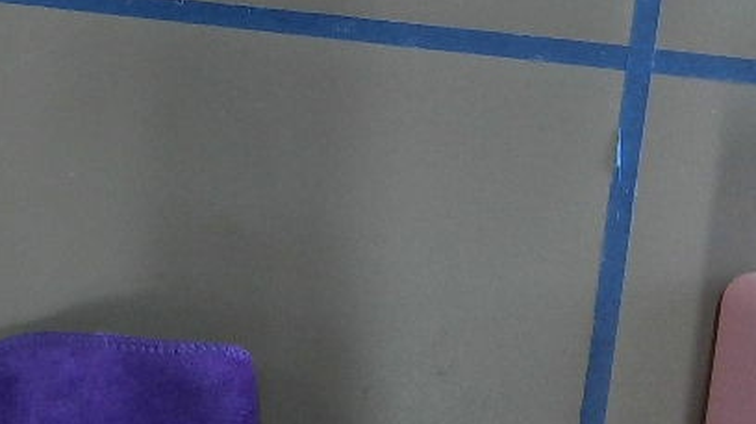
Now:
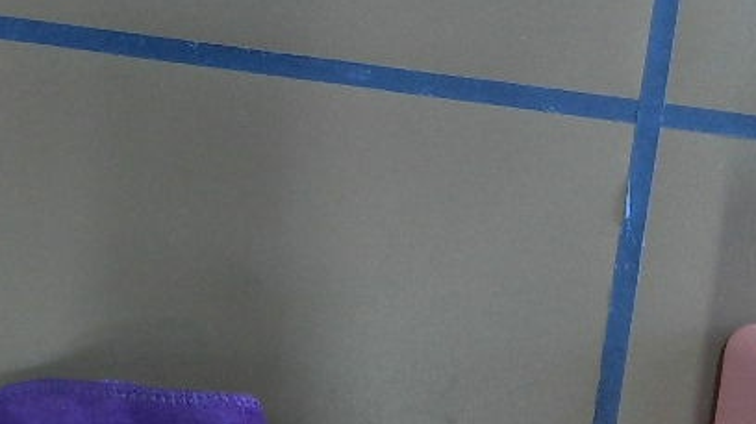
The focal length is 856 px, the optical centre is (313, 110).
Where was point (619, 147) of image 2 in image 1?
[609, 94]
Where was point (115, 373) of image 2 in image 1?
[110, 326]
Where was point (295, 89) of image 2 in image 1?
[280, 43]
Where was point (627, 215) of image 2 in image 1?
[618, 164]
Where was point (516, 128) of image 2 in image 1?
[502, 77]
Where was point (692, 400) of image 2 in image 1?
[689, 352]
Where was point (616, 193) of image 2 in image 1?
[606, 141]
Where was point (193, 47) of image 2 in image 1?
[179, 3]
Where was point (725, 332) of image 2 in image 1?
[722, 281]
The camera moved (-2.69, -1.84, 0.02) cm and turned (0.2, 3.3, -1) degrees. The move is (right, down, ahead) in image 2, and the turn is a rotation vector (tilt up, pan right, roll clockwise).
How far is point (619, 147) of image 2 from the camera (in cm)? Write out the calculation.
Same point in image 1: (609, 94)
Lens distortion: small
Without the rotation = (609, 94) rotated by (-0.2, -3.3, 1) degrees = (555, 102)
Parallax in x = 555 - 619 = -64 px
Pixels from centre = 555 - 313 = 242 px
Depth = (focal length * move right - pixels from centre * move ahead) / parallax = (856 * (-2.69) - 242 * 0.02) / (-64) = (-2302.64 - 4.84) / (-64) = -2307.48 / (-64) = 36.1 cm
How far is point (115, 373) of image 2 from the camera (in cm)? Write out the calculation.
Same point in image 1: (110, 326)
Lens distortion: small
Without the rotation = (110, 326) rotated by (-0.2, -3.3, 1) degrees = (53, 329)
Parallax in x = 53 - 115 = -62 px
Pixels from centre = 53 - 313 = -260 px
Depth = (focal length * move right - pixels from centre * move ahead) / parallax = (856 * (-2.69) - (-260) * 0.02) / (-62) = (-2302.64 - (-5.2)) / (-62) = -2297.44 / (-62) = 37.1 cm
